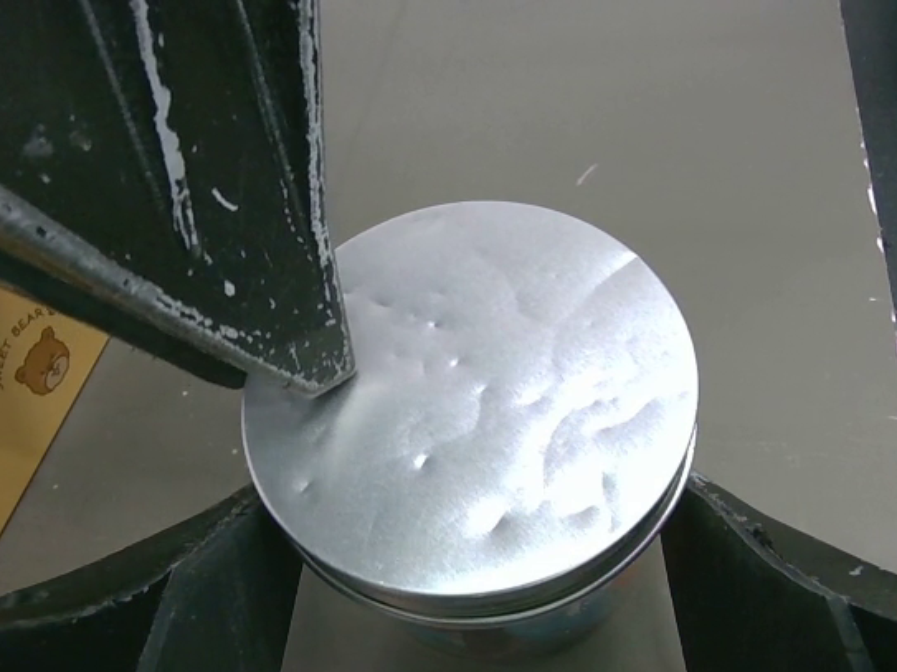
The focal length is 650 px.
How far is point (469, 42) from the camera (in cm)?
27.0
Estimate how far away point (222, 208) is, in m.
0.09
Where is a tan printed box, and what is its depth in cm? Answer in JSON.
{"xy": [15, 359], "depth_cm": 18.3}
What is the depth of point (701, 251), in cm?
20.4
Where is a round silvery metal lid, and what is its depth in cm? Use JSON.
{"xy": [511, 425], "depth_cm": 10.6}
